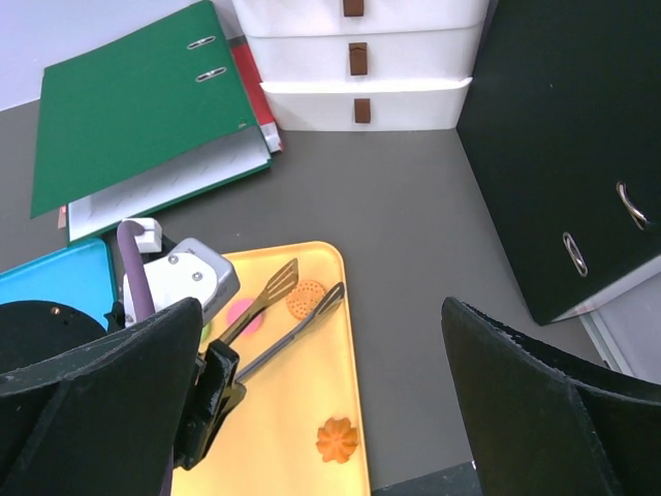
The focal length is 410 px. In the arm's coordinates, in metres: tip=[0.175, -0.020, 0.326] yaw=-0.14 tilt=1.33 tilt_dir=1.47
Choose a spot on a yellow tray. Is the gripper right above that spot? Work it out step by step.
Yellow tray: at (262, 454)
Going straight down, the gripper lands at: (365, 399)
Error right in the image: about -0.109 m
Error up in the image: about -0.054 m
Image right, in the arm's axes = (cos(yaw), sin(yaw)) = (cos(-0.14), sin(-0.14)) = (0.990, -0.140)
Image up, in the arm's axes = (-sin(yaw), cos(yaw)) = (0.140, 0.990)
Move = error right * image right + error up * image up = -0.109 * (0.990, -0.140) + (-0.054) * (0.140, 0.990) = (-0.115, -0.038) m
Target = tip + move = (0.175, -0.020) + (-0.115, -0.038) = (0.060, -0.058) m
Length of the move = sqrt((-0.115)^2 + (-0.038)^2) = 0.121 m
Lined up (within 0.02 m)? 0.121 >= 0.02, so no
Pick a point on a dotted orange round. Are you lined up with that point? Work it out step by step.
Dotted orange round: at (308, 291)
Going straight down, the gripper lands at: (365, 399)
Error right in the image: about -0.063 m
Error up in the image: about 0.121 m
Image right, in the arm's axes = (cos(yaw), sin(yaw)) = (cos(-0.14), sin(-0.14)) = (0.990, -0.140)
Image up, in the arm's axes = (-sin(yaw), cos(yaw)) = (0.140, 0.990)
Move = error right * image right + error up * image up = -0.063 * (0.990, -0.140) + 0.121 * (0.140, 0.990) = (-0.045, 0.129) m
Target = tip + move = (0.175, -0.020) + (-0.045, 0.129) = (0.130, 0.109) m
Length of the move = sqrt((-0.045)^2 + 0.129^2) = 0.137 m
Lined up (within 0.02 m)? 0.137 >= 0.02, so no
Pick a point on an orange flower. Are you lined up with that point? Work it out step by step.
Orange flower: at (338, 438)
Going straight down, the gripper lands at: (365, 399)
Error right in the image: about -0.028 m
Error up in the image: about -0.038 m
Image right, in the arm's axes = (cos(yaw), sin(yaw)) = (cos(-0.14), sin(-0.14)) = (0.990, -0.140)
Image up, in the arm's axes = (-sin(yaw), cos(yaw)) = (0.140, 0.990)
Move = error right * image right + error up * image up = -0.028 * (0.990, -0.140) + (-0.038) * (0.140, 0.990) = (-0.033, -0.034) m
Target = tip + move = (0.175, -0.020) + (-0.033, -0.034) = (0.142, -0.054) m
Length of the move = sqrt((-0.033)^2 + (-0.034)^2) = 0.047 m
Lined up (within 0.02 m)? 0.047 >= 0.02, so no
